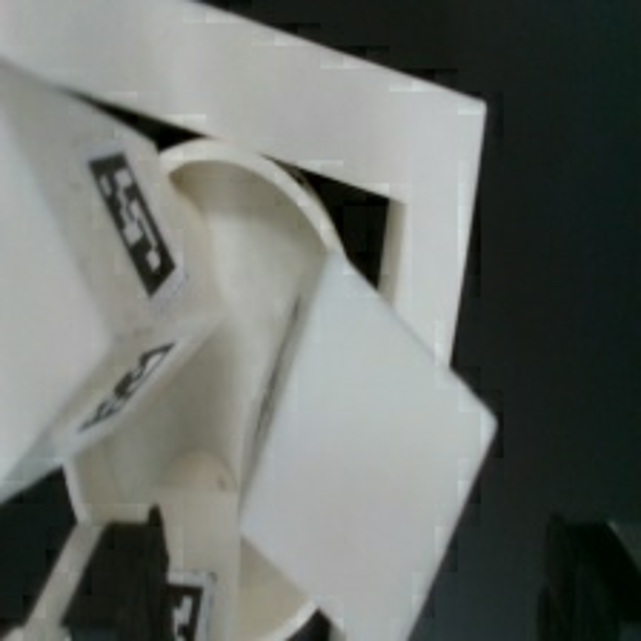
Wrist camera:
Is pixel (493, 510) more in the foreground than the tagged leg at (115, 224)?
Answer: No
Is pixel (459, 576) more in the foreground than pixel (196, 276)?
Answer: No
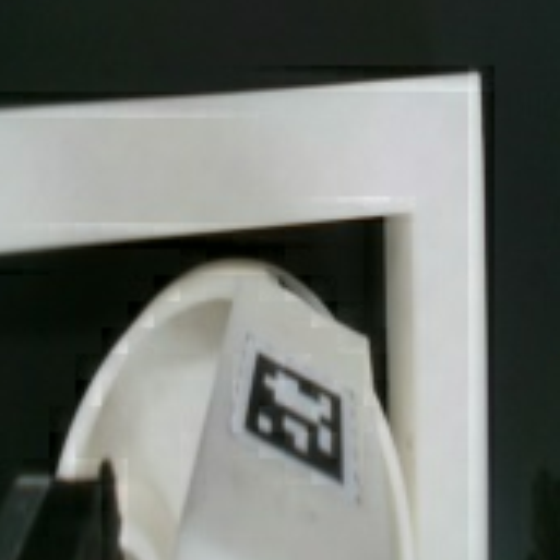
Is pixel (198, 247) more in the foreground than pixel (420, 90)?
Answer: No
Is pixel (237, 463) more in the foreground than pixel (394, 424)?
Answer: Yes
